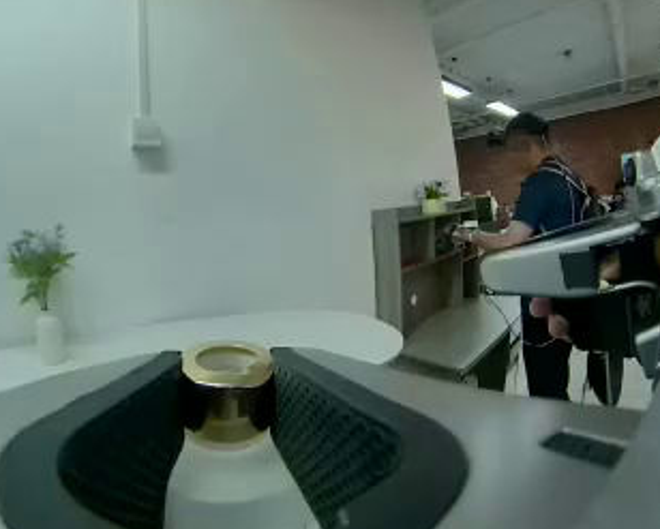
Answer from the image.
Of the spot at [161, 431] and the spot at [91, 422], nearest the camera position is the spot at [91, 422].
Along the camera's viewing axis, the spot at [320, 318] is 94.3 centimeters out.
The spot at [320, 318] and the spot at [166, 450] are 85.1 centimeters apart.
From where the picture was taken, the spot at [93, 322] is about 73.0 centimeters away.
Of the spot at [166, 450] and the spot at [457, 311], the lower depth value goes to the spot at [166, 450].
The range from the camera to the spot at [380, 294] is 143.7 centimeters.
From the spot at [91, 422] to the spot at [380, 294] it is 140.5 centimeters.
